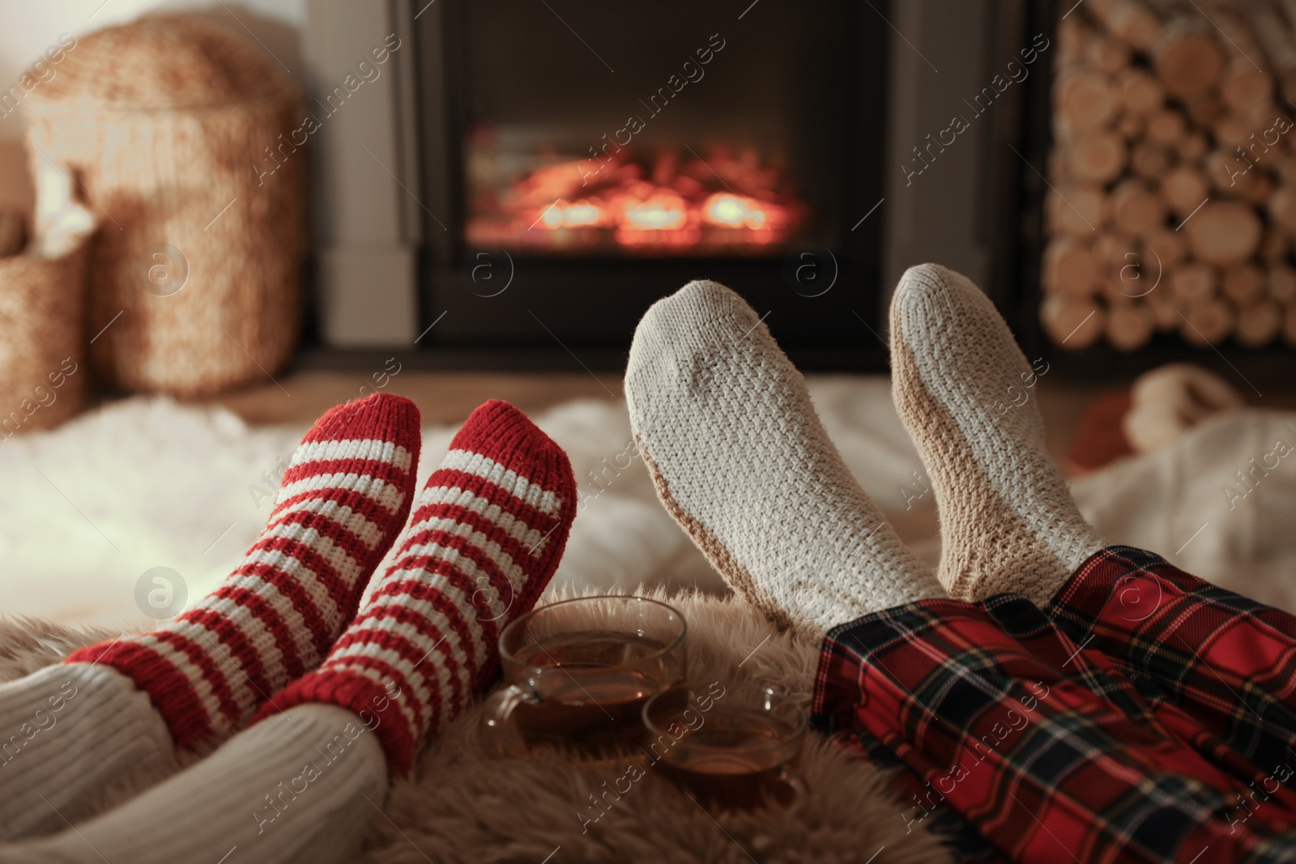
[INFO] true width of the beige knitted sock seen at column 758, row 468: 116 mm.
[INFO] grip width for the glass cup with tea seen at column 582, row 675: 94 mm.
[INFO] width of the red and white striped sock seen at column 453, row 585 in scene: 79 mm.
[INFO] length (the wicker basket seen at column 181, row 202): 459 mm.
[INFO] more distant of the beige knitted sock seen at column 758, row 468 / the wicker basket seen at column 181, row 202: The wicker basket.
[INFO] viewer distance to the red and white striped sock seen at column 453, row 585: 1018 mm.
